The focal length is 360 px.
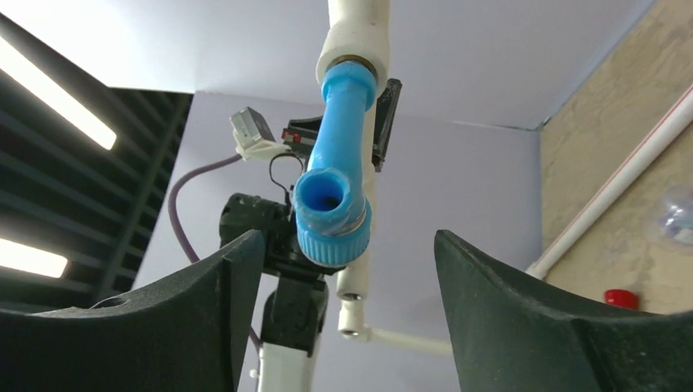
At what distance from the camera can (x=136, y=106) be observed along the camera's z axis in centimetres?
230.2

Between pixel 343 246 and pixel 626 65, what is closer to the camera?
pixel 343 246

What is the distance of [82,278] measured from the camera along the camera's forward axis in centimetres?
205.5

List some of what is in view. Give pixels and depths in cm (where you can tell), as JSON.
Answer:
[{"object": "white pipe fitting", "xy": [353, 45], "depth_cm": 17.5}, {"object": "light-blue water faucet", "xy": [335, 197]}]

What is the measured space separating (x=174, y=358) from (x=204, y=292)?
0.018m

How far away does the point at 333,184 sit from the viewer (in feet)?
0.429

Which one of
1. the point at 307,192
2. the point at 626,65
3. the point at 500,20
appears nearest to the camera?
the point at 307,192

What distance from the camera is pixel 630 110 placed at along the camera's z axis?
1.734 ft

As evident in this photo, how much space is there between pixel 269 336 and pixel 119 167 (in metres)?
2.352

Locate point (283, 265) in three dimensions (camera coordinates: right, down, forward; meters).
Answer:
(-0.071, 0.064, 0.362)

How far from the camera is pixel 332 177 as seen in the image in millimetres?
129

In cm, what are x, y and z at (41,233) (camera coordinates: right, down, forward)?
(-158.6, 15.8, 178.2)

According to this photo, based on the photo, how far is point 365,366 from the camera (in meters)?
0.722

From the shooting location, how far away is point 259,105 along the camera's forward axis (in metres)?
0.940

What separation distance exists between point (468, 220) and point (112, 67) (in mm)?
968

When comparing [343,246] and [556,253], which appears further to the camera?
[556,253]

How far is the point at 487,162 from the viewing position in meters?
0.872

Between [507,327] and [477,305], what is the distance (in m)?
0.020
